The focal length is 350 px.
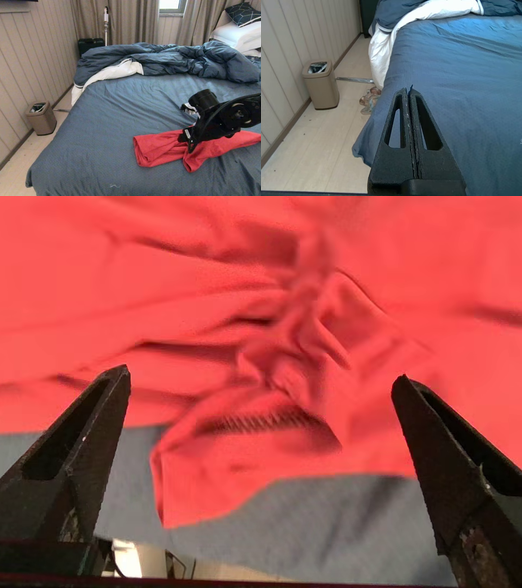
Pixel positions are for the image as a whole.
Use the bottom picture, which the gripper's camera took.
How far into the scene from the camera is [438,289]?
213mm

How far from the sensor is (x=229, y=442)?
0.692 ft

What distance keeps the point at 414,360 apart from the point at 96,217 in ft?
0.64

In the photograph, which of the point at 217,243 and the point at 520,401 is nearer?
the point at 217,243

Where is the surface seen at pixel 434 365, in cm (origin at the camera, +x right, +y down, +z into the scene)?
(10.6, -1.6, 22.5)

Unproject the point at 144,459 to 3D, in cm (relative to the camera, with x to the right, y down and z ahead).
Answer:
(-7.0, 4.1, 20.5)

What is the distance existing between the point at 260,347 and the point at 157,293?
0.207 feet

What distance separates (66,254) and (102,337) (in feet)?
0.14

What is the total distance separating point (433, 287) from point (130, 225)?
17.2cm

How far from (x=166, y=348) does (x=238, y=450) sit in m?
0.07

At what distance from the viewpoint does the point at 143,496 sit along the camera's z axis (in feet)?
0.69

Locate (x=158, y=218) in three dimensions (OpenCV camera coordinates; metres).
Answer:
(-0.052, -0.087, 0.173)

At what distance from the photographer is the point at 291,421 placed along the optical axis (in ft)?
0.71

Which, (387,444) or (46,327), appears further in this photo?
(387,444)

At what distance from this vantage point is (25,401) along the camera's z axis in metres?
0.18

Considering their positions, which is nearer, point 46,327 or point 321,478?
point 46,327

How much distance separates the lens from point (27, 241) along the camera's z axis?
163mm

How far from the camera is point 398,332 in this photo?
214mm

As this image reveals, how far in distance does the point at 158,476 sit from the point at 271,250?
0.476 feet

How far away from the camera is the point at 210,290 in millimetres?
188

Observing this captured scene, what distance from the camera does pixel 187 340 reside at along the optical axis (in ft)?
0.63
